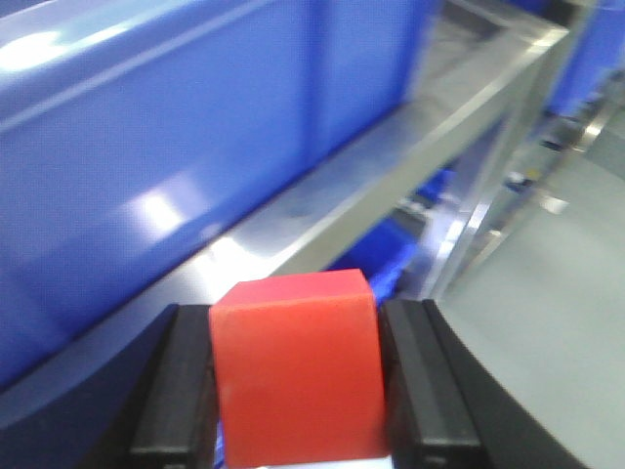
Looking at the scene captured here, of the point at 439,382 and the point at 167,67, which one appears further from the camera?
the point at 167,67

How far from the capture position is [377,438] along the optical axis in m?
0.100

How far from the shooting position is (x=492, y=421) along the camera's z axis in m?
0.075

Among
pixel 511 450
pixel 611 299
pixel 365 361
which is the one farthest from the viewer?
pixel 611 299

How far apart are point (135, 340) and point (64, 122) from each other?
0.380 ft

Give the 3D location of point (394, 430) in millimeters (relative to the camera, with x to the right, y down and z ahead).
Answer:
(18, 42, 94)

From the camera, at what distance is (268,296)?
10.5 centimetres

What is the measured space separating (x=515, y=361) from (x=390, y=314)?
1226 millimetres

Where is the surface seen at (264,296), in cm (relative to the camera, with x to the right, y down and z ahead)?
(-0.8, 1.8, 10.6)

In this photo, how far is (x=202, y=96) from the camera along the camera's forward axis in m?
0.222

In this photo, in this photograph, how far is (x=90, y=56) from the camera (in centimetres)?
17.3

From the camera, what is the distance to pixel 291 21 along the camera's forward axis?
23.6cm

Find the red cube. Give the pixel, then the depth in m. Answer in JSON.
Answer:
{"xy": [294, 366], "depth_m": 0.099}

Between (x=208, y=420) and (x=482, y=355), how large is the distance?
1.230 meters

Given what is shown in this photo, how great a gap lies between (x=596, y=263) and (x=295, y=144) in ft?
4.409

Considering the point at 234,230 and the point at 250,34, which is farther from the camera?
the point at 234,230

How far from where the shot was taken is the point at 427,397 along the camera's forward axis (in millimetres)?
82

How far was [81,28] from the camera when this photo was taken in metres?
0.170
